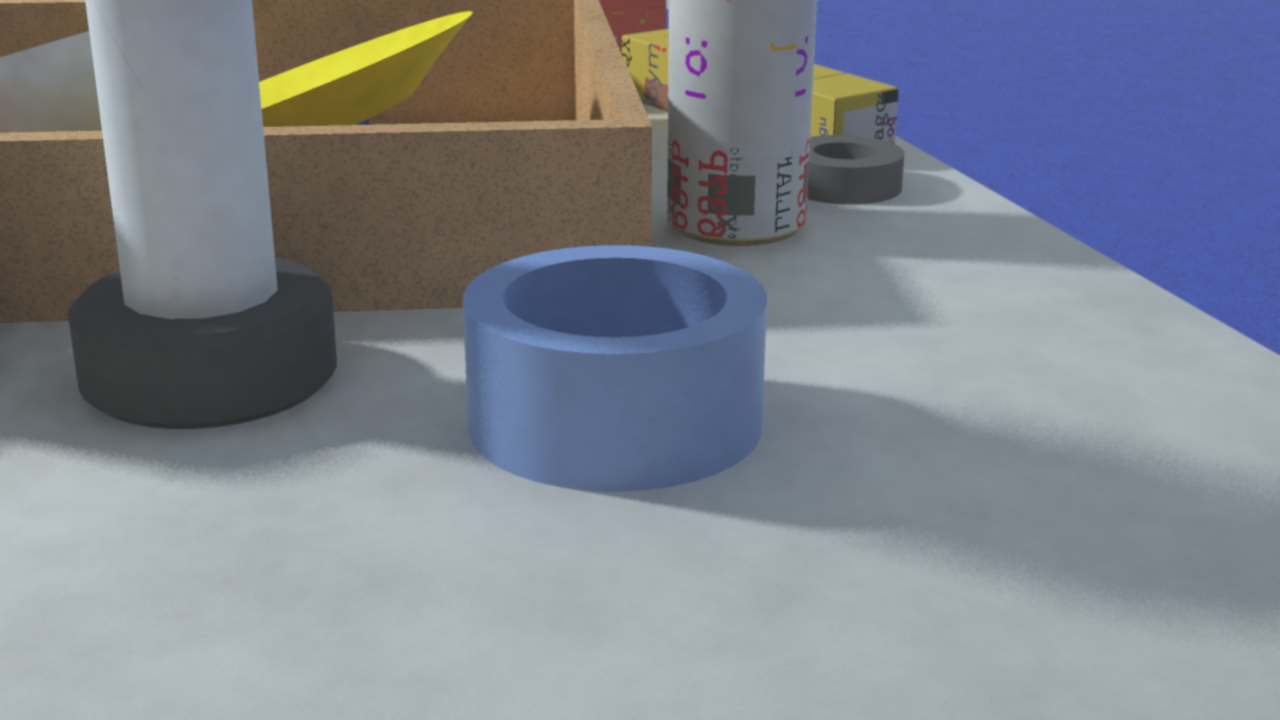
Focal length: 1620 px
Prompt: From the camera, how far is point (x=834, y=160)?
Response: 805mm.

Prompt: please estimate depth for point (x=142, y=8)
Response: 520mm.

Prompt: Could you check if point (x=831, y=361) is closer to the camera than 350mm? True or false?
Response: False.

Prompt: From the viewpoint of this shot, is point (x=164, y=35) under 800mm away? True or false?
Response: True.

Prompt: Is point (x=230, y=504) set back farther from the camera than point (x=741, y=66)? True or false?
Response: False.

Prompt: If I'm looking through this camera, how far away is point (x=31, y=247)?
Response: 641mm.

